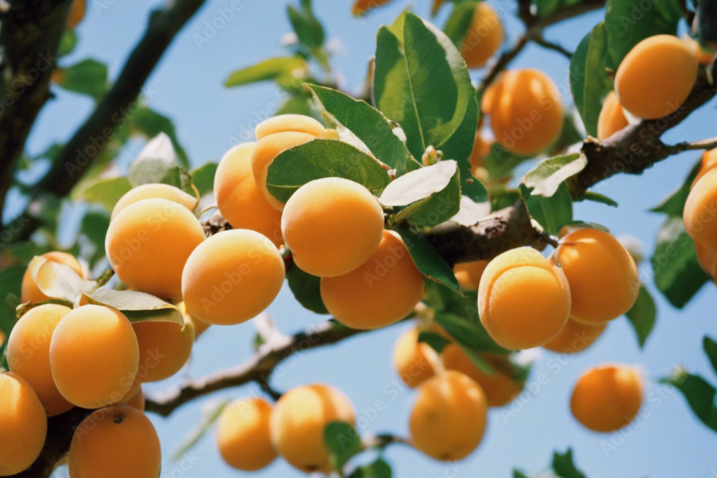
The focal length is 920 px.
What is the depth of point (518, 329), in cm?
38.3
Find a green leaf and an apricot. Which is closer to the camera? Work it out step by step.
Green leaf: pixel (421, 82), depth ≈ 44.5 cm
Apricot: pixel (38, 354), depth ≈ 38.5 cm
Depths: 38.5 < 44.5
Answer: apricot
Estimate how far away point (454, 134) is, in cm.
44.0
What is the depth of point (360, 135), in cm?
41.1
